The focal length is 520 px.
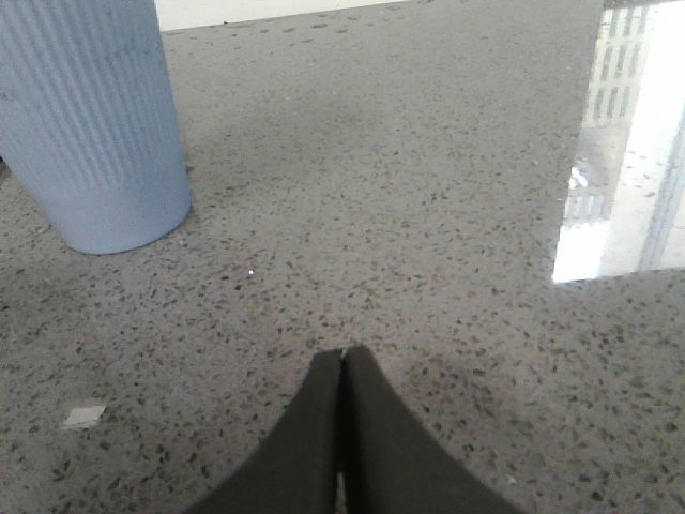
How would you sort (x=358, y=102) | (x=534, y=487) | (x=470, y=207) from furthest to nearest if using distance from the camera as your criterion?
1. (x=358, y=102)
2. (x=470, y=207)
3. (x=534, y=487)

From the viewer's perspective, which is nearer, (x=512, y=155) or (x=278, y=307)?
(x=278, y=307)

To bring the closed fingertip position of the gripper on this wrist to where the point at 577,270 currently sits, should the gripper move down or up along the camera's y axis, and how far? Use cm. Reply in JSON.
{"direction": "up", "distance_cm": 2.3}

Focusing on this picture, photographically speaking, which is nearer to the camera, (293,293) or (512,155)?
(293,293)

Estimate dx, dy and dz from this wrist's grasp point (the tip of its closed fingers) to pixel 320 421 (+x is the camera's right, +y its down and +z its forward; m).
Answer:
(-0.005, -0.004, -0.034)

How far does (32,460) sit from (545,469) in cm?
13.6

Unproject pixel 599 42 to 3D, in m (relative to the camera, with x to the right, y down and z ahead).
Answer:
(0.183, -0.147, 0.381)

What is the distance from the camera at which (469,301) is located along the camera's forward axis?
181 mm

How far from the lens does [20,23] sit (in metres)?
0.157

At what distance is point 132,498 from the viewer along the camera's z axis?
0.435 ft

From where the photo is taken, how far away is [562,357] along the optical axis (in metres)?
0.159

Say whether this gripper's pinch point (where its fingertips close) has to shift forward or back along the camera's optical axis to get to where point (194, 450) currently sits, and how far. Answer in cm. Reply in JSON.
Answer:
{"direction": "forward", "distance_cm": 2.5}

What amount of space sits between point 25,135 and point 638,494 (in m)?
0.212

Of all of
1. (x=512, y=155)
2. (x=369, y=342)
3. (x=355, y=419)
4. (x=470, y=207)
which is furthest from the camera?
(x=512, y=155)

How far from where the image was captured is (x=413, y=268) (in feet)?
0.645

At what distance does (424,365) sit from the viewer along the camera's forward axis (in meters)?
0.160

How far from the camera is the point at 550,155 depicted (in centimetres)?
25.4

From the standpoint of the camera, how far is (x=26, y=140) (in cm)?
18.4

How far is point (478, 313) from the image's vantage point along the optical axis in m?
0.176

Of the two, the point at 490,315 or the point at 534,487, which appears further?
the point at 490,315

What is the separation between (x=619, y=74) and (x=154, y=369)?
318mm

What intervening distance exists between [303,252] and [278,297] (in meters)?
0.026

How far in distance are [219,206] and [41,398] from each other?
0.110 metres

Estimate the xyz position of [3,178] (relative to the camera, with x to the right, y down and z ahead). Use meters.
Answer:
(-0.184, -0.036, 0.284)

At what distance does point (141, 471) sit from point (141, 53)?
0.436 ft

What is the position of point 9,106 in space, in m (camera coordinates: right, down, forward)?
(-0.111, -0.046, 0.174)

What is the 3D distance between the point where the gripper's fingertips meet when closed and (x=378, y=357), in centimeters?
4.8
